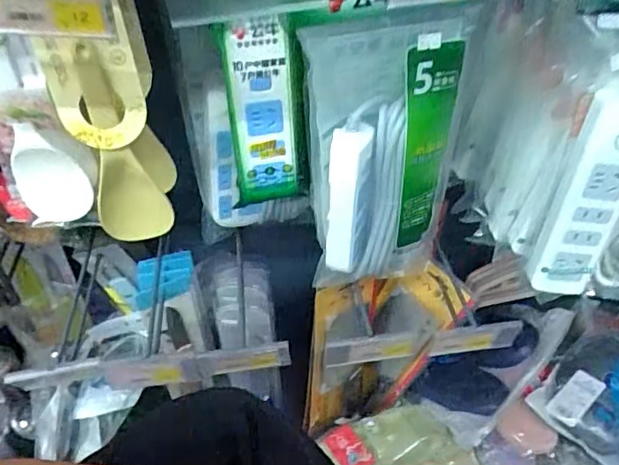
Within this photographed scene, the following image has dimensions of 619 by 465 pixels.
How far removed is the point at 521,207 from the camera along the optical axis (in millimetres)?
566

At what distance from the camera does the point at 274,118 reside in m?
0.508

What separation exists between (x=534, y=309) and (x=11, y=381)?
80.4 centimetres

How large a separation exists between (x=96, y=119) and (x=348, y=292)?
377 millimetres

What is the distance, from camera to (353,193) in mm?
550

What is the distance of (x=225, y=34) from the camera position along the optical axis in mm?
446

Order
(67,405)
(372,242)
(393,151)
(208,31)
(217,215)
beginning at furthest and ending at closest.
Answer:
(67,405) → (217,215) → (372,242) → (393,151) → (208,31)

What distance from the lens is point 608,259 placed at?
21.30 inches

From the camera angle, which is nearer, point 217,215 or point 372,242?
point 372,242

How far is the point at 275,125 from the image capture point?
0.508 metres

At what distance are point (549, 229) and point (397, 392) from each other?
426mm

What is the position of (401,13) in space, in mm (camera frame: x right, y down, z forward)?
(76, -181, 450)

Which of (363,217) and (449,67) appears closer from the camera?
(449,67)

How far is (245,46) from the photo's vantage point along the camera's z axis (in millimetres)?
466

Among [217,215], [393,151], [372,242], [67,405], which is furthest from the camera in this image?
[67,405]

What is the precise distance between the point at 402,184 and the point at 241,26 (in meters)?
0.216

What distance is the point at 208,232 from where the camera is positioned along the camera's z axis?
0.697 meters

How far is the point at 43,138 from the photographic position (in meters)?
0.483

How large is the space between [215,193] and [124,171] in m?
0.157

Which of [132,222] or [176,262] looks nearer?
[132,222]

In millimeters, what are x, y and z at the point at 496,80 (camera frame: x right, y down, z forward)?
(201, -163, 578)

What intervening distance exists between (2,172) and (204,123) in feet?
0.726

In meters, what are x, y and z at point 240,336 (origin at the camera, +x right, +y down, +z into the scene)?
(-0.092, 0.139, 0.711)
